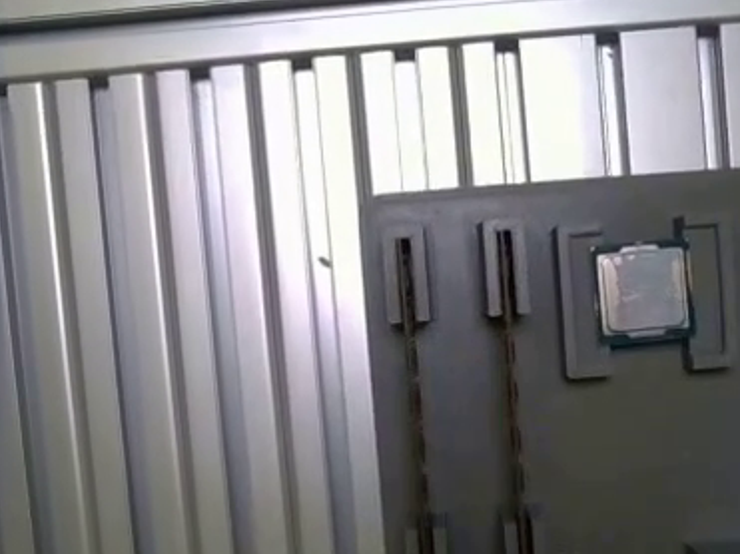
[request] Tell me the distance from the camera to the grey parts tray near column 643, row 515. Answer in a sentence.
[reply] The camera sees the grey parts tray near column 643, row 515 at a depth of 29.2cm.
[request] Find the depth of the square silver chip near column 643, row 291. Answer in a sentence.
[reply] The range from the camera to the square silver chip near column 643, row 291 is 28.4cm.
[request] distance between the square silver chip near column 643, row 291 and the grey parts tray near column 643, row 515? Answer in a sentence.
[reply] The straight-line distance between the square silver chip near column 643, row 291 and the grey parts tray near column 643, row 515 is 8.7cm.
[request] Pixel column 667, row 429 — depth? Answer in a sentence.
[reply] Pixel column 667, row 429 lies at roughly 29.3cm from the camera.
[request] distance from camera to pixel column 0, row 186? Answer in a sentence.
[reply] Relative to the camera, pixel column 0, row 186 sits at a depth of 32.2cm.
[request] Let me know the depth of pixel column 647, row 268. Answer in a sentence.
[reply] In this image, the depth of pixel column 647, row 268 is roughly 28.5cm.
